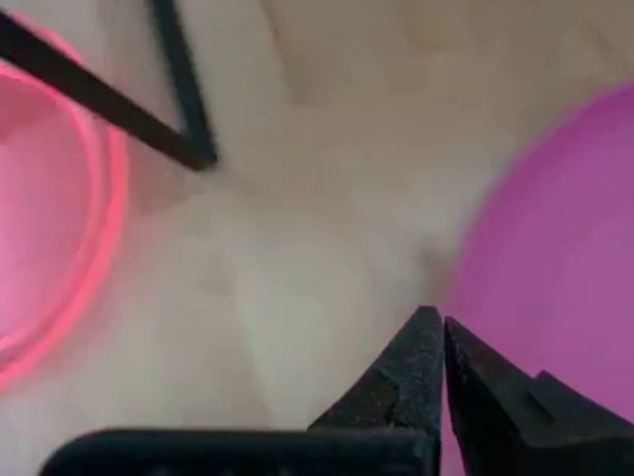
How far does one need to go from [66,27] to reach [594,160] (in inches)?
8.64

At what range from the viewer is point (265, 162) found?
195 mm

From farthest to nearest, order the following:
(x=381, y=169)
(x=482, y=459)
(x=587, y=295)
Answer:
(x=381, y=169), (x=587, y=295), (x=482, y=459)

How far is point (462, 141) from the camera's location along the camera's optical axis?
0.178 metres

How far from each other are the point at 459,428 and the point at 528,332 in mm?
91

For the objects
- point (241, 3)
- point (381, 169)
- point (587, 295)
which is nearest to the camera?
point (587, 295)

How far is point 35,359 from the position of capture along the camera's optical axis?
0.200 m

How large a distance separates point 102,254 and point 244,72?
0.088 meters

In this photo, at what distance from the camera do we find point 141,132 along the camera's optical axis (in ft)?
0.541

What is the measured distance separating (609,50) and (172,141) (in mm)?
158

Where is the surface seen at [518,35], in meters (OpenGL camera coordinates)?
(0.075, 0.076, -0.179)

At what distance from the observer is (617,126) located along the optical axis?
0.163 meters

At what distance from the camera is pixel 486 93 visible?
17.9 centimetres

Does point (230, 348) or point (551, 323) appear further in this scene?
point (230, 348)

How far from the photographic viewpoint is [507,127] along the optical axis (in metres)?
0.175

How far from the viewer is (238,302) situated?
18.8cm

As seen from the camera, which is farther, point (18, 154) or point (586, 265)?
point (18, 154)

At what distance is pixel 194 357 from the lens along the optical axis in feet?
0.616

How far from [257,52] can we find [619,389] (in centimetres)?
18.0

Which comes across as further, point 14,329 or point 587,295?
point 14,329

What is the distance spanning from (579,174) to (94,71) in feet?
0.641

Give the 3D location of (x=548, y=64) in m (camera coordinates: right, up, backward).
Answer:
(0.085, 0.063, -0.175)

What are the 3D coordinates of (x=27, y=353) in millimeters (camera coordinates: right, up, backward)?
(-104, -42, -198)
